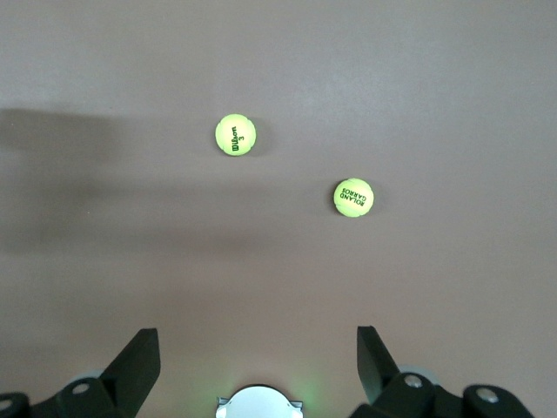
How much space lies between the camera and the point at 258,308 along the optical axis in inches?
26.81

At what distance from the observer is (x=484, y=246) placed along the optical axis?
2.111 ft

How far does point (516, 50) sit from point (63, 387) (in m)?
1.110

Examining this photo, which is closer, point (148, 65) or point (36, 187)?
point (148, 65)

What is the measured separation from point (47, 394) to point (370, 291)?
737 millimetres

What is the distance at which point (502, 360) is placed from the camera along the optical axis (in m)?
0.697

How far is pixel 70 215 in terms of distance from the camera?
64.4 cm

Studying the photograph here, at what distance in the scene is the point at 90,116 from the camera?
602 millimetres

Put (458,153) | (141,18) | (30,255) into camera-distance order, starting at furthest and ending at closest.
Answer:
(30,255) → (458,153) → (141,18)

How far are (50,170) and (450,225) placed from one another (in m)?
0.759

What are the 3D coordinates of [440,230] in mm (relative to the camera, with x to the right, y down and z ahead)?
(305, 38, 638)

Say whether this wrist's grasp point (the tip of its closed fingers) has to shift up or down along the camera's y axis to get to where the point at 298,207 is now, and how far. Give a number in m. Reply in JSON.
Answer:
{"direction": "up", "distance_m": 0.065}

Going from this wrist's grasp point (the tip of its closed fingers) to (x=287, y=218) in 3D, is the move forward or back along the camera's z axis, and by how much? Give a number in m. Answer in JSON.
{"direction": "forward", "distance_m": 0.474}

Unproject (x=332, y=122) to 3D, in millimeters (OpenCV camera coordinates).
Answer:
(91, -156, 598)

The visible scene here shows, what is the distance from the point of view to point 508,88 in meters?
0.579

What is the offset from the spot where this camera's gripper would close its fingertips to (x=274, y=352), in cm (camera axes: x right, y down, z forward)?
(-0.2, 23.7, 53.9)

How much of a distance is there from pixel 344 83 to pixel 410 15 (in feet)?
0.498

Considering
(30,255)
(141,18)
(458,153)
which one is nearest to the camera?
(141,18)

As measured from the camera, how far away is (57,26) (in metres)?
0.570

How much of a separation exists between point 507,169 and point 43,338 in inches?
38.78

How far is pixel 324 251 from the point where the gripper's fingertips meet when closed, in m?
0.497

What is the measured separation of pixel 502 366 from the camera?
0.700m

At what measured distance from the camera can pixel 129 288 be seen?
26.62 inches

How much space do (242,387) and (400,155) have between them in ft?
1.896

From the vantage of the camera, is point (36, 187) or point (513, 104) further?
point (36, 187)

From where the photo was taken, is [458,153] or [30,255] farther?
[30,255]

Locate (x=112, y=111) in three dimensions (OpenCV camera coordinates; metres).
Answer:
(-0.301, -0.177, 0.599)
